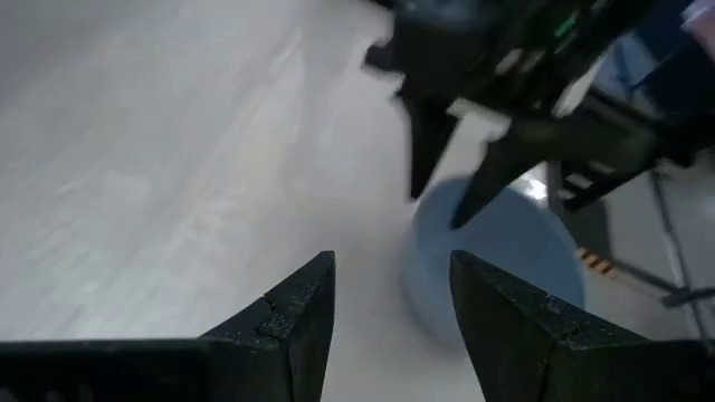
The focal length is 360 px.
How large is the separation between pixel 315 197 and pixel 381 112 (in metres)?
0.160

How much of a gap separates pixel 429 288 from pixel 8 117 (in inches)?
13.81

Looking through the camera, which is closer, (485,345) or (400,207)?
(485,345)

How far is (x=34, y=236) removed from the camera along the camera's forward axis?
0.247 metres

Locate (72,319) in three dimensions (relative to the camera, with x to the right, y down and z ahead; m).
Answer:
(-0.186, 0.074, 0.231)

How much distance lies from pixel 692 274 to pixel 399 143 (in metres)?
2.028

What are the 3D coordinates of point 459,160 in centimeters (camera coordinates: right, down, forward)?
(12.4, -5.6, 45.4)

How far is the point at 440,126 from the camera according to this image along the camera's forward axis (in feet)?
0.862

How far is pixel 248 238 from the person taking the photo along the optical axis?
0.302 metres

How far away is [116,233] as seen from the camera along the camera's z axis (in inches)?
10.49

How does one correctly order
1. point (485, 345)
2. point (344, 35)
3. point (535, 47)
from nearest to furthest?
point (485, 345)
point (535, 47)
point (344, 35)

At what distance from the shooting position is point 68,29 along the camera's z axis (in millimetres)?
342

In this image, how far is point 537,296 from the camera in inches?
2.95

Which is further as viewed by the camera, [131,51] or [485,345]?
[131,51]

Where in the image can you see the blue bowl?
[491,257]

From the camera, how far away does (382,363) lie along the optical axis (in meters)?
0.290

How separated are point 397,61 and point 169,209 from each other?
21.7 cm

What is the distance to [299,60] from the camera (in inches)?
17.31
